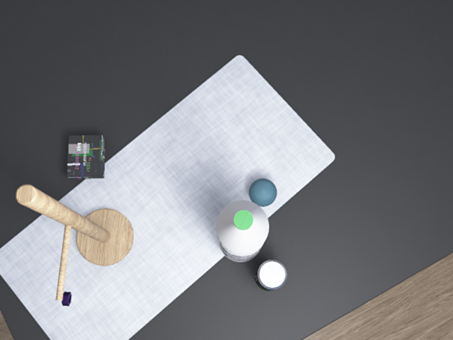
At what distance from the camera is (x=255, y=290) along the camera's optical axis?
4.005ft

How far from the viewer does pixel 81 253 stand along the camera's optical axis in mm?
1225

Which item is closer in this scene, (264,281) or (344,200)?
(264,281)

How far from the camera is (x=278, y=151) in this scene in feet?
4.202

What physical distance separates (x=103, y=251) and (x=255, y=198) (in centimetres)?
32.4

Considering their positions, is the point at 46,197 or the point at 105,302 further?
the point at 105,302

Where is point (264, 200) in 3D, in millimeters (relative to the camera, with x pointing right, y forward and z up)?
(75, 1209, -61)

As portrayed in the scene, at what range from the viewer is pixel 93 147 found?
4.118ft

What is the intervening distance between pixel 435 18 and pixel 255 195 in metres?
0.576

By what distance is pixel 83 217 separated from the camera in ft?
3.298

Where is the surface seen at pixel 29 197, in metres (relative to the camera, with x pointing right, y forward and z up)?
(-0.245, 0.756, -0.035)

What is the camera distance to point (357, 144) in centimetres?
128.5

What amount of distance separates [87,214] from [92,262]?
0.097m

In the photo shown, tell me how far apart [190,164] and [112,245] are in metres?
0.230

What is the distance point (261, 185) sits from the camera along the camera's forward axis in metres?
1.208

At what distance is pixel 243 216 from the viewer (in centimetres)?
93.9
